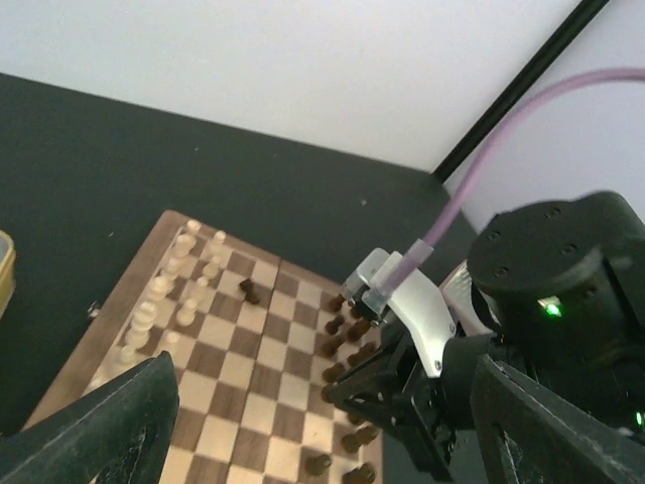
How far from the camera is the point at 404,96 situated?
2.592 ft

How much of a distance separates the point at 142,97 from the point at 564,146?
30.93 inches

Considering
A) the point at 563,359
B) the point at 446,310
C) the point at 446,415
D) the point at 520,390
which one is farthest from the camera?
the point at 446,310

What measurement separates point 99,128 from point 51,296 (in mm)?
262

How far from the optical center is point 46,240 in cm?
37.7

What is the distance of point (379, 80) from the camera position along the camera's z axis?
73.8 centimetres

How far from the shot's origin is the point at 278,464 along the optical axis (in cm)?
32.4

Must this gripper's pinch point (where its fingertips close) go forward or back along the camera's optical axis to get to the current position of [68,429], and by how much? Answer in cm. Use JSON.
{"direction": "back", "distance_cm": 3.6}

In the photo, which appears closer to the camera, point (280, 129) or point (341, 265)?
point (341, 265)

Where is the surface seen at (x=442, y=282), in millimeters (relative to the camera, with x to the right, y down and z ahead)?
(201, 65, 670)

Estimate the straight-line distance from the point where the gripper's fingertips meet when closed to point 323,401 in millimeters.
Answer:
310

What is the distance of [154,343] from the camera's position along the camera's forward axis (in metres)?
0.339

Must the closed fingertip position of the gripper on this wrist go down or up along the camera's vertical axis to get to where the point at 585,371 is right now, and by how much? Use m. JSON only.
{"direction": "down", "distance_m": 0.024}

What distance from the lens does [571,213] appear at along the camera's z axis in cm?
17.0

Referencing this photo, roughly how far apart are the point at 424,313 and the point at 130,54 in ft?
1.828

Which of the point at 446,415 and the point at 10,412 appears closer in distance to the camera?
the point at 446,415

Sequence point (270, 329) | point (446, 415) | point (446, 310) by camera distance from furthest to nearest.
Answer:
point (270, 329) > point (446, 310) > point (446, 415)

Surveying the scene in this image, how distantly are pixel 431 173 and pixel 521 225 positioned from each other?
0.810 metres

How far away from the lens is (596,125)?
0.738 meters

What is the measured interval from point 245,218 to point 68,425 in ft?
1.577

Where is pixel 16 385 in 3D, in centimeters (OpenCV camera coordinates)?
(-23.1, 10.6, 29.2)

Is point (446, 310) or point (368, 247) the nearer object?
point (446, 310)

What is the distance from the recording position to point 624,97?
0.704m

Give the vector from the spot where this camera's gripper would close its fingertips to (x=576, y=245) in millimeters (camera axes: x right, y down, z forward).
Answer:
(101, -33, 61)

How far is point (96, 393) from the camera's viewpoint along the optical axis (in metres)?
0.072

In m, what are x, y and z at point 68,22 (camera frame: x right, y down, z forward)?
(-0.331, -0.287, 0.504)

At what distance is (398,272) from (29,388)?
0.289 metres
